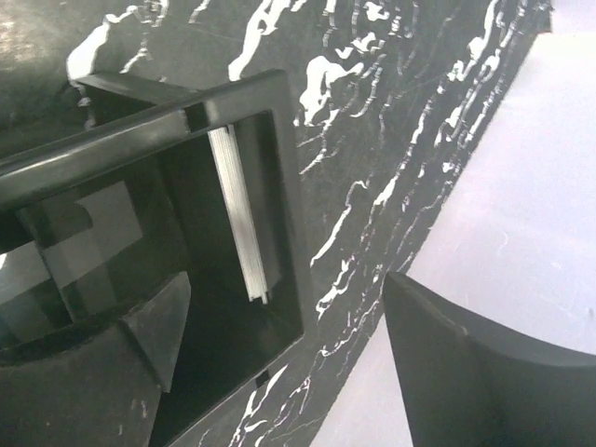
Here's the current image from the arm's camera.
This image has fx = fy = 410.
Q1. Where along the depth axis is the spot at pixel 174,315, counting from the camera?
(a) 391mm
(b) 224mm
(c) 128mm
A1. (c)

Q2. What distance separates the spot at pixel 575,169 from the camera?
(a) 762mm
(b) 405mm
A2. (b)

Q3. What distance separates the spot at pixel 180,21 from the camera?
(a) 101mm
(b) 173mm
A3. (b)

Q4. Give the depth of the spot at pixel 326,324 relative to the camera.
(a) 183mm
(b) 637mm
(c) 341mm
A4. (c)

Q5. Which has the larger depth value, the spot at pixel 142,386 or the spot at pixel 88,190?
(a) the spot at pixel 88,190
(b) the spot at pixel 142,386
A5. (a)

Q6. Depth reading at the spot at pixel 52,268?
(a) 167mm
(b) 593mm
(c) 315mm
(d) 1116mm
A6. (a)

